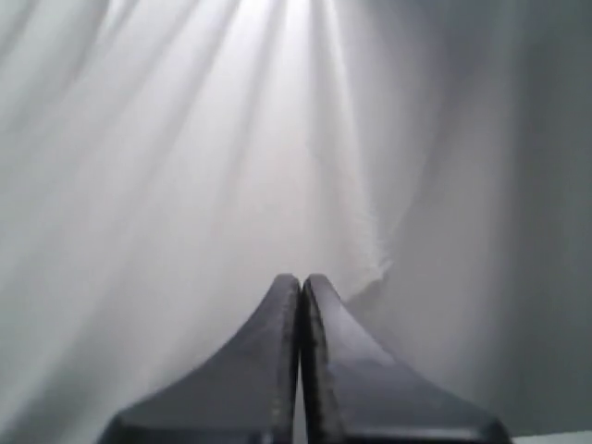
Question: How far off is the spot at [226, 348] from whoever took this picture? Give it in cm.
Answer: approximately 8 cm

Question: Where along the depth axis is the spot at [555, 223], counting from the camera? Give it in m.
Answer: approximately 0.85 m

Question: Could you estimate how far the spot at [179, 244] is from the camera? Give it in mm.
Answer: approximately 981 mm

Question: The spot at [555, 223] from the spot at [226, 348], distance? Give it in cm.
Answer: approximately 91 cm

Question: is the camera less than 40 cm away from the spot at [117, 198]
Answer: no

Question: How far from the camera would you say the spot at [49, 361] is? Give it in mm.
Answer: approximately 1012 mm

